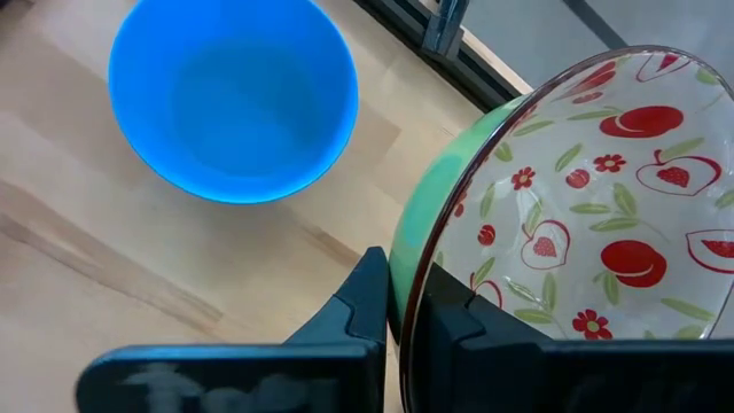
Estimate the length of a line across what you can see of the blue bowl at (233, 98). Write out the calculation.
Real size ≈ 11.8 cm
Edges: (110, 102), (358, 102)
Apparent size = 358 − 110 = 248 px
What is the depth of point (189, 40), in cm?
19.8
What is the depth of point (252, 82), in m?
0.226
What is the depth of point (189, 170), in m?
0.210
